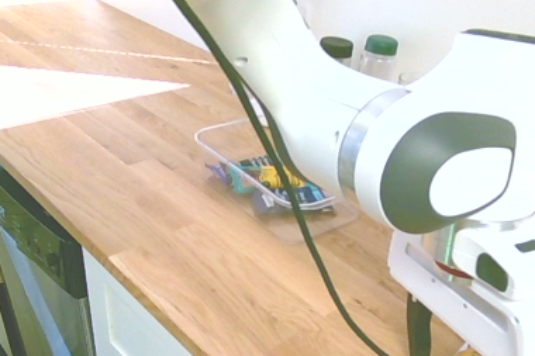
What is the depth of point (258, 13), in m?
0.357
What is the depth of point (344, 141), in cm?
37.5
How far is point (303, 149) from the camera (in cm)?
41.8
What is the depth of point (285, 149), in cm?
44.3
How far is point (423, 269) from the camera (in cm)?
52.2
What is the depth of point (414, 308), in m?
0.564
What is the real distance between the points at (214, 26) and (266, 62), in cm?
5.1
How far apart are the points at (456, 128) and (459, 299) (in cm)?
19.0
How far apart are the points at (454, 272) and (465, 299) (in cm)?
2.9
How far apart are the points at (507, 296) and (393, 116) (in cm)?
16.3
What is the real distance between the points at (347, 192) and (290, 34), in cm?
11.7
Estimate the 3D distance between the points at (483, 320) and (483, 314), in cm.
0.5
